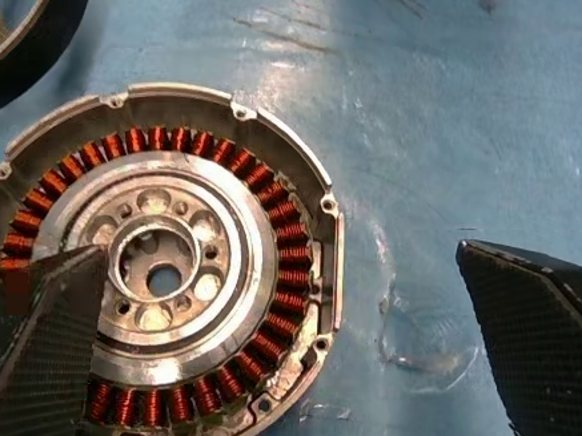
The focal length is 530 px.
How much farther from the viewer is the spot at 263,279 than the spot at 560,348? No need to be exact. 5cm
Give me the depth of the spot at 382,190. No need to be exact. 17cm
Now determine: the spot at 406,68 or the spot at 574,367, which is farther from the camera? the spot at 406,68
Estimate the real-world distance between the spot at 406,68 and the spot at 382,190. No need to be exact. 5cm
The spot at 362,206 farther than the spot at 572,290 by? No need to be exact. 9cm
